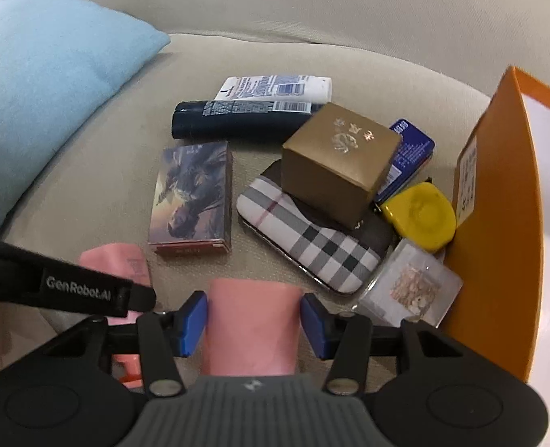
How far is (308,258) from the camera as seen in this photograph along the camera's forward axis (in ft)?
0.597

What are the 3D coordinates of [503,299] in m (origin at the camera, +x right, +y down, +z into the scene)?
(0.100, 0.032, 0.099)

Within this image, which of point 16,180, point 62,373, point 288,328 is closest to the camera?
point 62,373

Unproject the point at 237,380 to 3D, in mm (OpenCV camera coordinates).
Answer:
(-8, 34, 59)

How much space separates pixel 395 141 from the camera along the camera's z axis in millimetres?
165

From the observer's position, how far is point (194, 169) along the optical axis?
20.2 centimetres

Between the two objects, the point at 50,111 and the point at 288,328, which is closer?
the point at 288,328

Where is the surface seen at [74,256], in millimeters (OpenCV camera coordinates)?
(-175, 28, 220)

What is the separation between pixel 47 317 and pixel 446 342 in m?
0.280

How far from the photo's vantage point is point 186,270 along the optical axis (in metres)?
0.202

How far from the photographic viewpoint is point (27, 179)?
0.247 m

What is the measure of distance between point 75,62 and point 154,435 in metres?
0.351

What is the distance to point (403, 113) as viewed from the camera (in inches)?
10.44

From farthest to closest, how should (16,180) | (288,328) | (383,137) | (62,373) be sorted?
(16,180), (383,137), (288,328), (62,373)

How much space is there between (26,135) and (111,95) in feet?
0.376

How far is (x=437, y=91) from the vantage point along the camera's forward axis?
28.7cm

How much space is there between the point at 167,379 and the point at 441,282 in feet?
0.488

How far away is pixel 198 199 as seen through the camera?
0.193 m

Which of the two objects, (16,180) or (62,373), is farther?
(16,180)

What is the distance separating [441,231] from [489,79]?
0.269 metres

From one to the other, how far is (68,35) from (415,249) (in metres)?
0.388

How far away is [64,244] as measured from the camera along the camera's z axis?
0.227 meters

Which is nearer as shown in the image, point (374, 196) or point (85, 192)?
point (374, 196)
